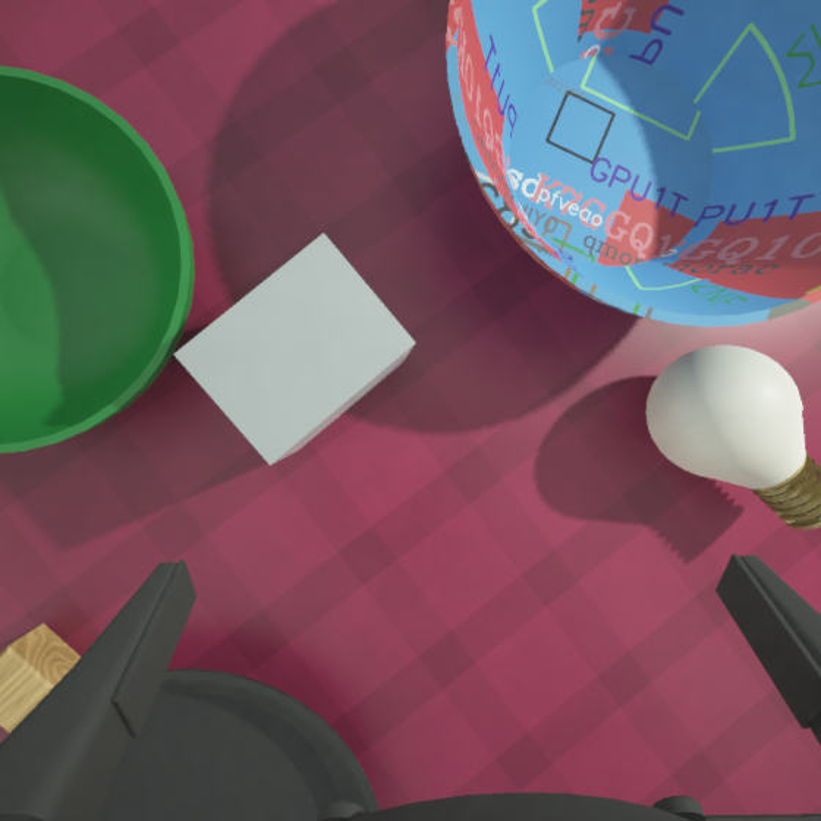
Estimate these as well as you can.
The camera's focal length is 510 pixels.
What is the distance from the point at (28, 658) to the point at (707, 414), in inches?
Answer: 10.8
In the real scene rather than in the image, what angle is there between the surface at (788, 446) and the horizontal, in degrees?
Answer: 31
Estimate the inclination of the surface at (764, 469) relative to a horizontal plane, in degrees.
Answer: 45
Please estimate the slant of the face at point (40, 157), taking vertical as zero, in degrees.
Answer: 43
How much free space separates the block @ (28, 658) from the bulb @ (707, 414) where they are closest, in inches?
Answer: 10.1
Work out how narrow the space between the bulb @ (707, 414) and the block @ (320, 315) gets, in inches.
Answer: 4.1
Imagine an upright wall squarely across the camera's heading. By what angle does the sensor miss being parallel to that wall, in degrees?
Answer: 85
